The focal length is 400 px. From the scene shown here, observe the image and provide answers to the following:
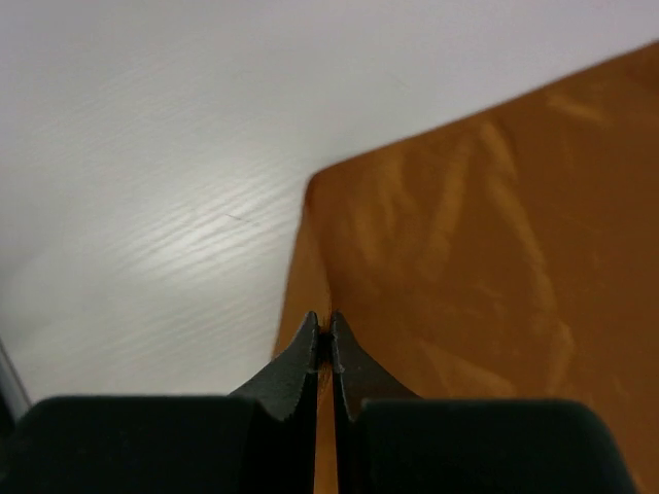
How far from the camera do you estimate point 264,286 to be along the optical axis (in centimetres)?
24.0

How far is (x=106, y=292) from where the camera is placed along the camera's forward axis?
236mm

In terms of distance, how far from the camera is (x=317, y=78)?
0.239 m

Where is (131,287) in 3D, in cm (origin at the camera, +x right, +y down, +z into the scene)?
(-11.6, 2.3, 23.7)

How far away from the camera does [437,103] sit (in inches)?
9.51

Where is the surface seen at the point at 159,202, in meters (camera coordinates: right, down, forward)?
(-0.099, -0.027, 0.237)

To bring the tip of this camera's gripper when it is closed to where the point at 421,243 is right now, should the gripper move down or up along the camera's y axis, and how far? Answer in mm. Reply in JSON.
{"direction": "up", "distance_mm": 23}

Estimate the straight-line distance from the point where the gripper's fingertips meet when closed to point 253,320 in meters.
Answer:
0.102

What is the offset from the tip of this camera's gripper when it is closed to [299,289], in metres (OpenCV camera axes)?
(-0.014, 0.003, 0.084)

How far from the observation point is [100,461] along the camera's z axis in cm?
3.0

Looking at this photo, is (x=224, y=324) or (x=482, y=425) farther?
(x=224, y=324)

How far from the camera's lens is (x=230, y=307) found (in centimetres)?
23.9

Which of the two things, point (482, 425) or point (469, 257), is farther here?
point (469, 257)

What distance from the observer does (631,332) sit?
247mm

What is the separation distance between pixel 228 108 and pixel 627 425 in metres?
0.312

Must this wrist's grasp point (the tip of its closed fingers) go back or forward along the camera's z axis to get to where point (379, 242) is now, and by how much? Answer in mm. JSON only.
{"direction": "forward", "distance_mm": 90}

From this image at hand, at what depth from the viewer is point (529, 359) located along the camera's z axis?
245mm

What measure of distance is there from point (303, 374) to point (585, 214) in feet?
0.780

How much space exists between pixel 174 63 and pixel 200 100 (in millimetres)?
27

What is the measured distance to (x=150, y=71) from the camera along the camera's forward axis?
0.235m

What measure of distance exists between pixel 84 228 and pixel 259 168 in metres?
0.109

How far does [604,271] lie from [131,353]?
0.292 m

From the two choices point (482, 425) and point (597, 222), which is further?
point (597, 222)

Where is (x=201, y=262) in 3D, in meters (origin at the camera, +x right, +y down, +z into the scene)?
(-0.075, 0.009, 0.238)

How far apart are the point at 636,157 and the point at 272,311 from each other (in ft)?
0.798
